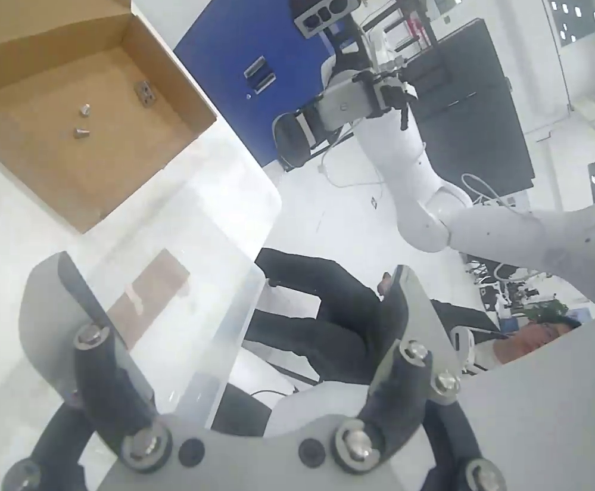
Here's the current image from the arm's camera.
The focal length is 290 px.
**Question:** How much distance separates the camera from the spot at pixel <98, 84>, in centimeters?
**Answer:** 41.9 cm

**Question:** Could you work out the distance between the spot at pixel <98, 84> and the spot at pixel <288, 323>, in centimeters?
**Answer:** 97.6 cm

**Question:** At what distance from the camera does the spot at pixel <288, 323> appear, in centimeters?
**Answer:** 115.1 cm

